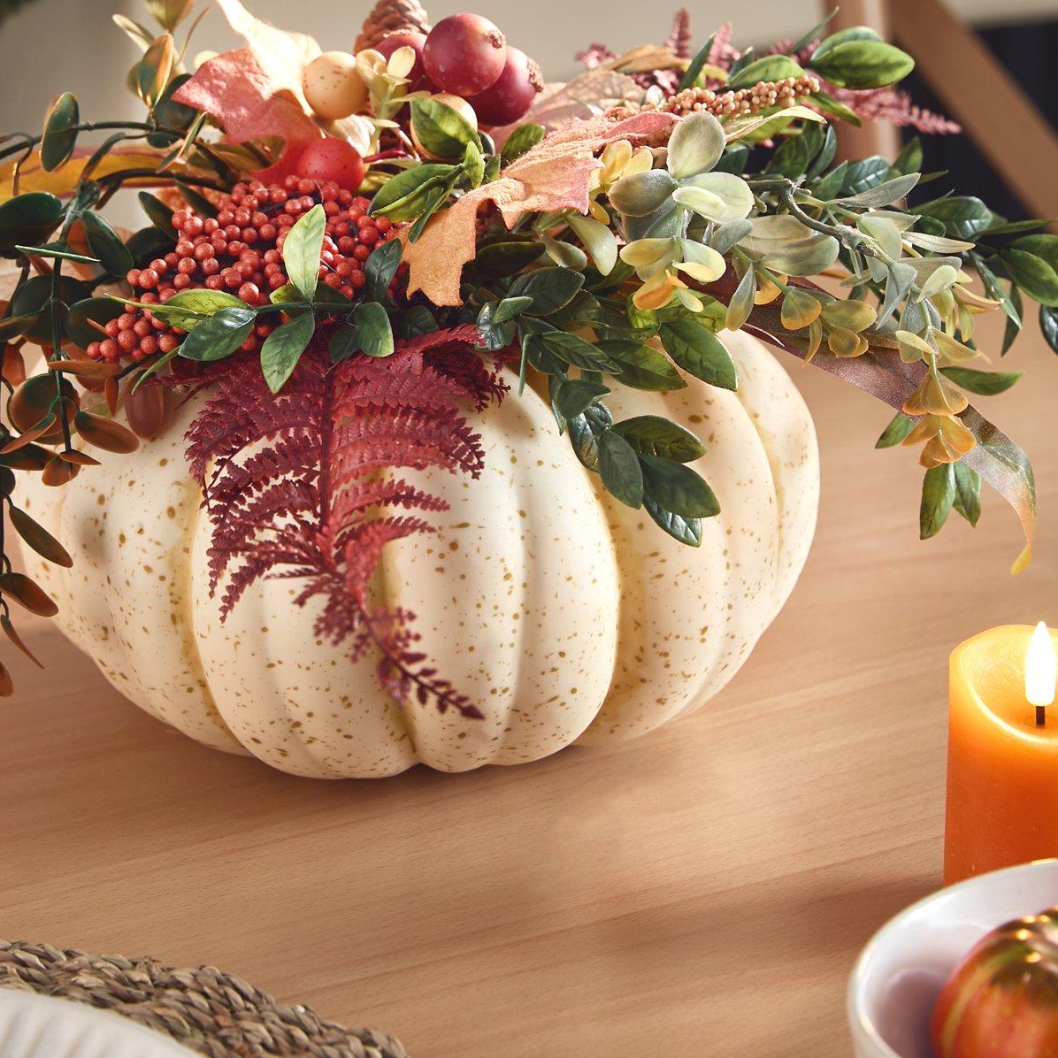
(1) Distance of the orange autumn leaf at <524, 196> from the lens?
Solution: About 681 mm.
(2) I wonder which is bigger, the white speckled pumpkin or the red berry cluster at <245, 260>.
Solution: The white speckled pumpkin.
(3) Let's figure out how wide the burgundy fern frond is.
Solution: About 80 mm.
